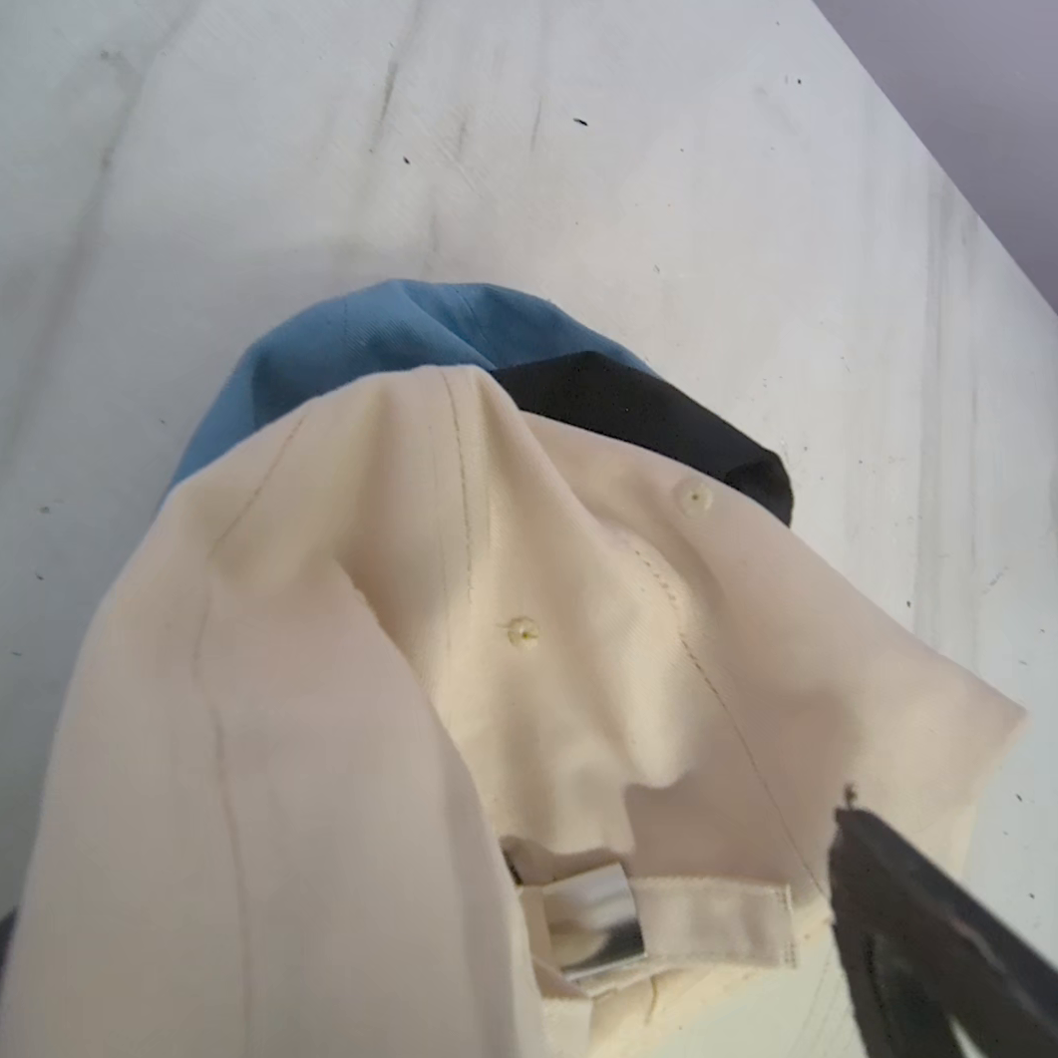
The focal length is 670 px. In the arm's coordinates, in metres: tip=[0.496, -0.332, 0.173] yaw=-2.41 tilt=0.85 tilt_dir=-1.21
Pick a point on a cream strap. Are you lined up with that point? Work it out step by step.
Cream strap: at (716, 920)
Going straight down, the gripper lands at: (343, 767)
Offset right in the image ≈ 0.071 m
Offset up in the image ≈ -0.026 m
Image right, in the arm's axes = (cos(yaw), sin(yaw)) = (cos(-2.41), sin(-2.41)) = (-0.744, -0.668)
Image up, in the arm's axes = (-sin(yaw), cos(yaw)) = (0.668, -0.744)
Move = offset right × image right + offset up × image up = 0.071 × (-0.744, -0.668) + (-0.026) × (0.668, -0.744) = (-0.070, -0.028) m
New position = tip + move = (0.496, -0.332) + (-0.070, -0.028) = (0.426, -0.360) m
Distance to move = √((-0.070)² + (-0.028)²) = 0.075 m
Lined up (within 0.02 m)? 0.075 ≥ 0.02, so no
